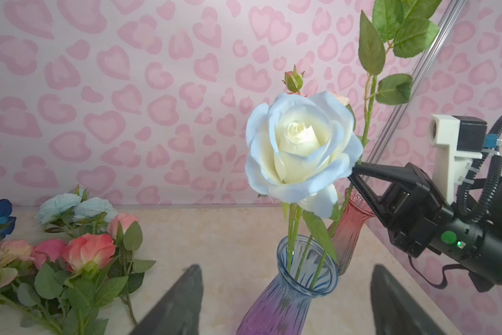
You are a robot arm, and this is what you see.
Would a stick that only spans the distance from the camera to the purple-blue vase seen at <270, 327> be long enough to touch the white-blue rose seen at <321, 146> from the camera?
yes
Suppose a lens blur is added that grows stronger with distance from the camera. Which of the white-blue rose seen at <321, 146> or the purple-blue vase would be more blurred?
the purple-blue vase
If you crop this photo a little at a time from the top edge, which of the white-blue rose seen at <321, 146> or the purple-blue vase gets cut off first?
the white-blue rose
